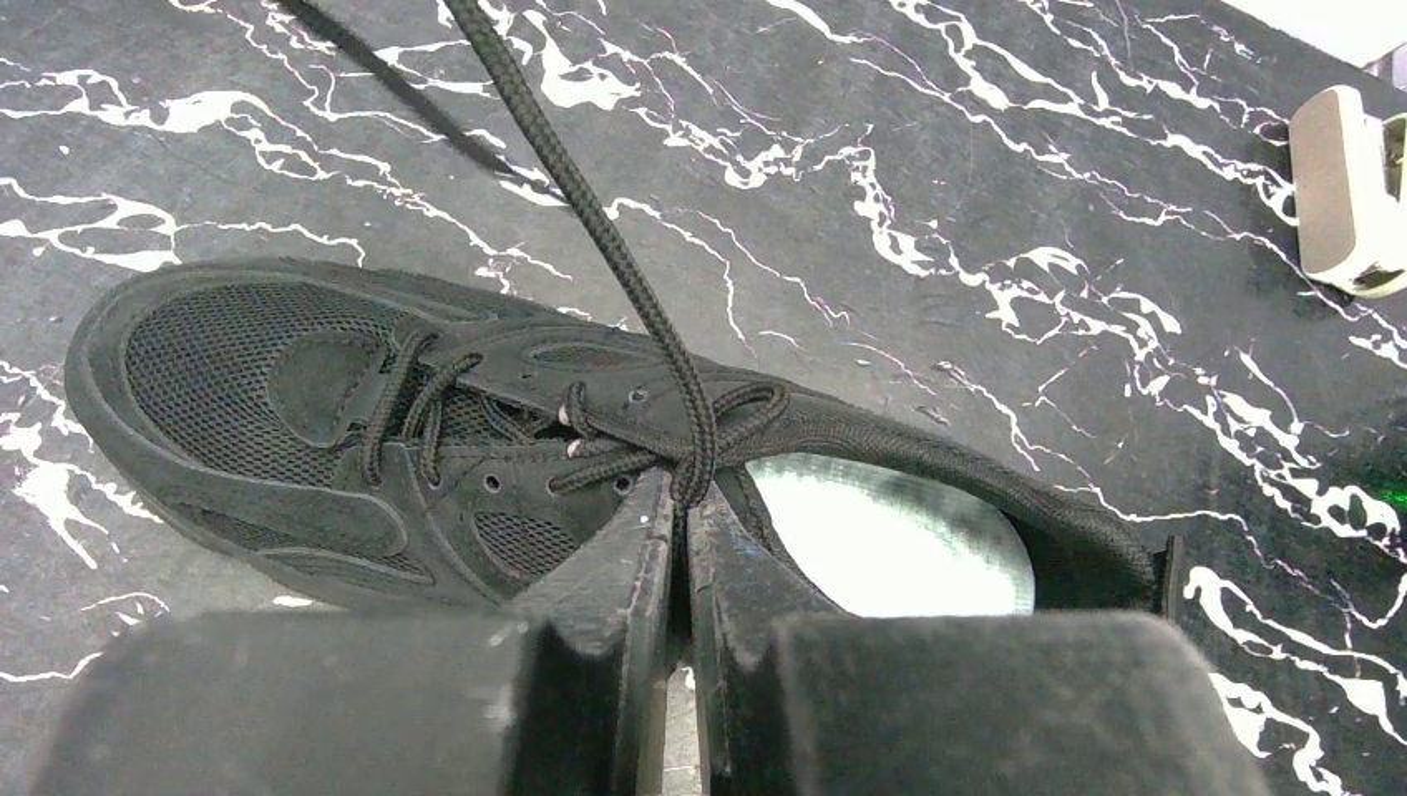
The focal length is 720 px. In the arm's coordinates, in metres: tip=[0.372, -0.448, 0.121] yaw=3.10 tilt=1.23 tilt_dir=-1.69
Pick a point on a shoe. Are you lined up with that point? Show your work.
Shoe: at (379, 427)
Going straight down, the gripper lands at: (621, 556)
Gap right in the image ≈ -0.066 m
Gap up in the image ≈ 0.017 m
Image right, in the arm's axes = (cos(yaw), sin(yaw)) = (cos(3.10), sin(3.10)) = (-0.999, 0.042)
Image up, in the arm's axes = (-sin(yaw), cos(yaw)) = (-0.042, -0.999)
Move = gap right × image right + gap up × image up = -0.066 × (-0.999, 0.042) + 0.017 × (-0.042, -0.999) = (0.065, -0.020) m
New position = tip + move = (0.372, -0.448) + (0.065, -0.020) = (0.437, -0.468) m
Length of the move = √(0.065² + (-0.020)²) = 0.068 m
Lined up (within 0.02 m)? 0.068 ≥ 0.02, so no
